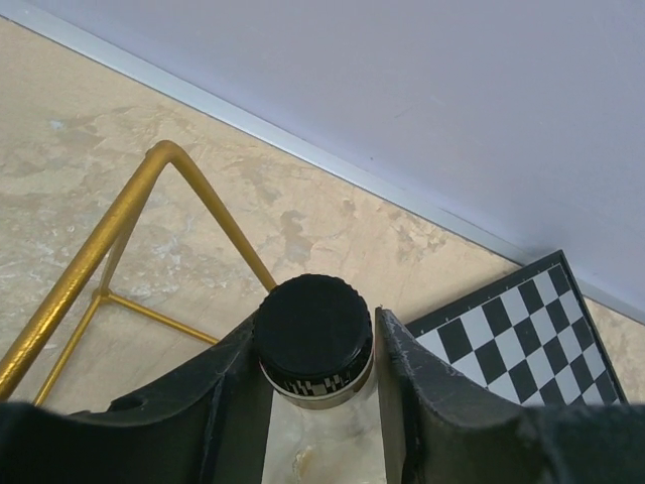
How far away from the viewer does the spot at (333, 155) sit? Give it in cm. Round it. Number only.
43
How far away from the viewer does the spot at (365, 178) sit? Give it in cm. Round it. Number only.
44
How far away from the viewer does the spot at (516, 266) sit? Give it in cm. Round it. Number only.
51
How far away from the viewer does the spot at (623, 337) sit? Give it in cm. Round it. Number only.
60
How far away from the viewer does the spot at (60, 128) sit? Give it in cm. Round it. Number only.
31
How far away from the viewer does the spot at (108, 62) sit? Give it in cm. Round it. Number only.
34
